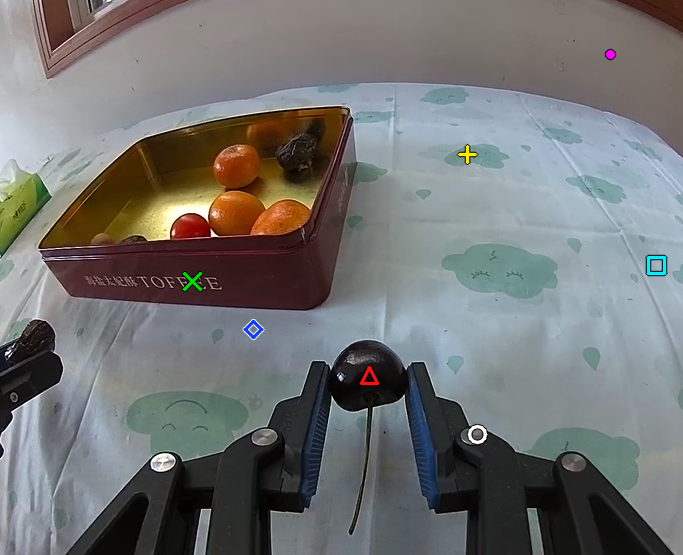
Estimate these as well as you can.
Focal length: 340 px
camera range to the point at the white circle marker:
72 millimetres
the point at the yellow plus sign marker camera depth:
285 millimetres
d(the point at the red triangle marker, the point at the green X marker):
119 millimetres
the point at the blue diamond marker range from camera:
178 millimetres
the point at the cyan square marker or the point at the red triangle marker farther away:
The point at the cyan square marker
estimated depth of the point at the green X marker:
177 millimetres
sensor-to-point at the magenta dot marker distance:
378 millimetres
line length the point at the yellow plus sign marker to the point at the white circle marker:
275 millimetres
